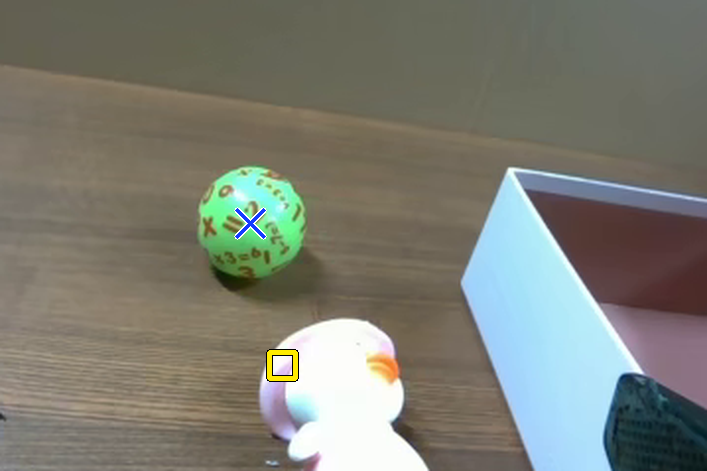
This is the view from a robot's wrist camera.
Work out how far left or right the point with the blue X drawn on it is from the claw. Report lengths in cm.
left: 3.0 centimetres
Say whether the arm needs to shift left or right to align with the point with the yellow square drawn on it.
left
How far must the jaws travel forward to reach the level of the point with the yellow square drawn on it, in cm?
14.9 centimetres
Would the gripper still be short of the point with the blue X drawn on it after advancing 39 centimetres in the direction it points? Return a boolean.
false
